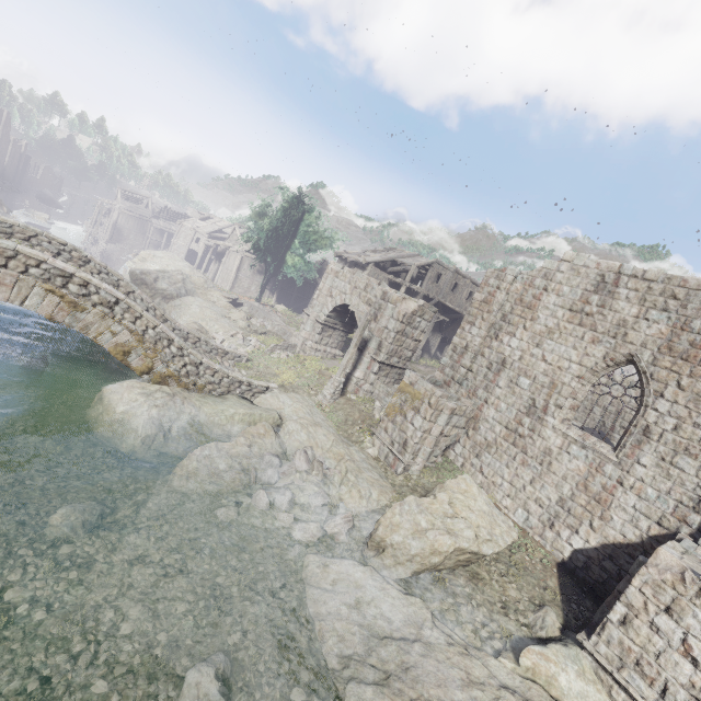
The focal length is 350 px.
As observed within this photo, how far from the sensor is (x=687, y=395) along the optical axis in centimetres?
1012

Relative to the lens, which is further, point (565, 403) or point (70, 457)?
point (565, 403)

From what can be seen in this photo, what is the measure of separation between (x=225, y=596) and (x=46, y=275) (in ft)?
33.4

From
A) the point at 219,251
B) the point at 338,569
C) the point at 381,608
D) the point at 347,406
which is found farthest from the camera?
the point at 219,251

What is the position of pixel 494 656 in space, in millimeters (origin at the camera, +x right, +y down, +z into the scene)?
(3323, 7063, 8086)

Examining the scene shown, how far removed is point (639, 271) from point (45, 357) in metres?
21.5

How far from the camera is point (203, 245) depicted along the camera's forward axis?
48.8m

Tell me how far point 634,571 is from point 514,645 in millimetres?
3399

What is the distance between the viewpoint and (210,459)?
11234mm

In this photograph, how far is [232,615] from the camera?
750 centimetres

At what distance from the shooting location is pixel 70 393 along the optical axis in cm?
1279

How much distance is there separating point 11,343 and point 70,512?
32.6ft

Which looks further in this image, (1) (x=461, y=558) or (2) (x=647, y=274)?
(2) (x=647, y=274)

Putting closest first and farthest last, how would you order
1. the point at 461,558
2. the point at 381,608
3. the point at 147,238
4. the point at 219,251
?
1. the point at 381,608
2. the point at 461,558
3. the point at 219,251
4. the point at 147,238

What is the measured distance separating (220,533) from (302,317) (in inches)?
1163

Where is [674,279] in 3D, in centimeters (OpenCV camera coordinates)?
(1010, -220, 1094)

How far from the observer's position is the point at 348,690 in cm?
644

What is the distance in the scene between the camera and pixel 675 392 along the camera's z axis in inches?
407

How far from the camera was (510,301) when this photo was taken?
48.1 ft

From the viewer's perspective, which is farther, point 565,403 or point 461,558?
point 565,403

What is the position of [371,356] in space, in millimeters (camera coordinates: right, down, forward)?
(1147, 324, 18828)

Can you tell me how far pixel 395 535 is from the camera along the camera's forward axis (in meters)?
9.48

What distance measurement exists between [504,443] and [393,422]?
4.34 metres
